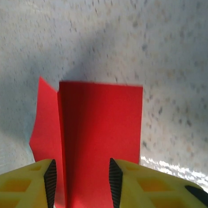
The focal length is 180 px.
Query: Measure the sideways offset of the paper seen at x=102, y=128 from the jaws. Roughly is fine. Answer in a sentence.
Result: For the fingers to line up with the paper seen at x=102, y=128, the hand should shift 18 mm right.
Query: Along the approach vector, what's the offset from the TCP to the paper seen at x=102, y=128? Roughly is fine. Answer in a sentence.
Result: The paper seen at x=102, y=128 lies ahead of the gripper tips, along the gripper axis, by 63 mm.
